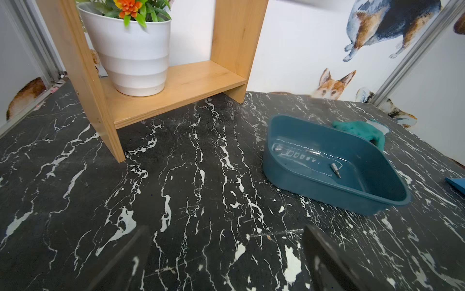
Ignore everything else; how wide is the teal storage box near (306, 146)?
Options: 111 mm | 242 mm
242 mm
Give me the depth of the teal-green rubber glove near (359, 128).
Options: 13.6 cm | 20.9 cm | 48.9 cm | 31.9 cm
48.9 cm
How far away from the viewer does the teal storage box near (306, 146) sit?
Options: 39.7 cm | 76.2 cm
39.7 cm
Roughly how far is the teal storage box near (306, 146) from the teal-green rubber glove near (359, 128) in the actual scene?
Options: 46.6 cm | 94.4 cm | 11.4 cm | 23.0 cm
23.0 cm
